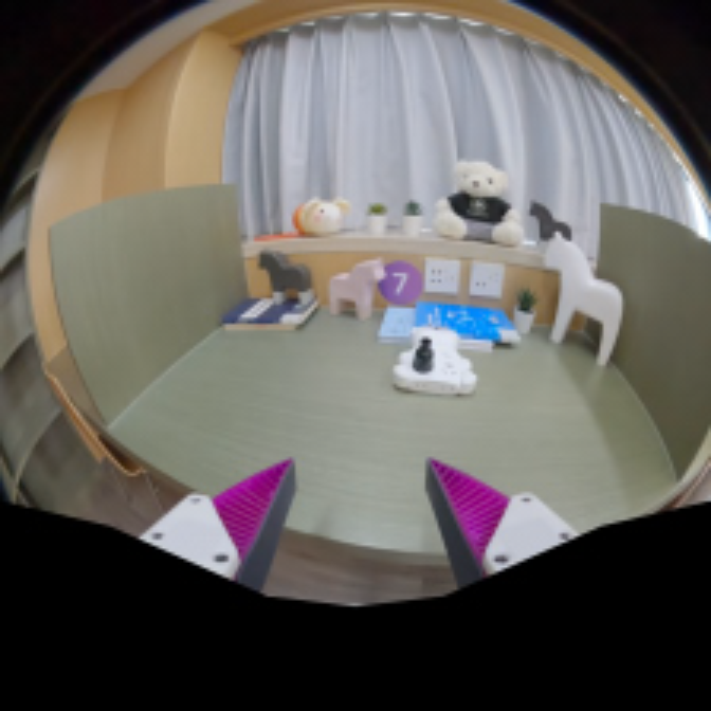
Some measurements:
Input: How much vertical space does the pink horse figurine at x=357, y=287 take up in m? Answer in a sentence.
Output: As it sits, the pink horse figurine at x=357, y=287 is 0.141 meters tall.
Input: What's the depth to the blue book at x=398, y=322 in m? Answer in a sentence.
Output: From the viewpoint of this photo, the blue book at x=398, y=322 is 0.629 meters away.
